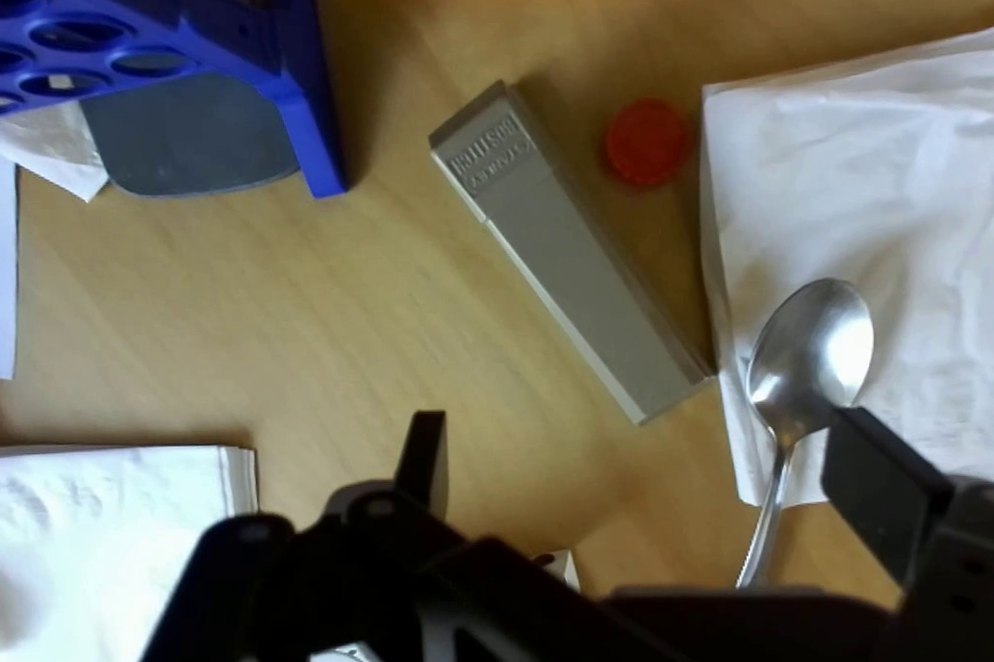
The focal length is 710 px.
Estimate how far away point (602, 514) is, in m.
0.297
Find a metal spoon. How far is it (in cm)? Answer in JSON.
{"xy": [805, 355], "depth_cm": 25.1}
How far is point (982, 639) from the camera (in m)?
0.079
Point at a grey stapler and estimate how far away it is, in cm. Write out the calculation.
Position in the image: (566, 260)
Opposite edges: (463, 108), (673, 407)
Size in the image = √((673 − 463)² + (407 − 108)²) = 365 px
Physical size ≈ 12.4 cm
Distance from the camera = focal length × physical size ÷ size in the image = 710 × 12.4 ÷ 365 = 24.1 cm
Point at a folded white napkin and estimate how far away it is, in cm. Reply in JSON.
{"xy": [946, 235], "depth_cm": 25.2}
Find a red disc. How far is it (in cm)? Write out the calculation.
Position in the image: (647, 141)
Opposite edges: (626, 185), (669, 102)
Size in the image = √((669 − 626)² + (185 − 102)²) = 93 px
Physical size ≈ 3.4 cm
Distance from the camera = focal length × physical size ÷ size in the image = 710 × 3.4 ÷ 93 = 26.0 cm
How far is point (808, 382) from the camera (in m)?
0.253
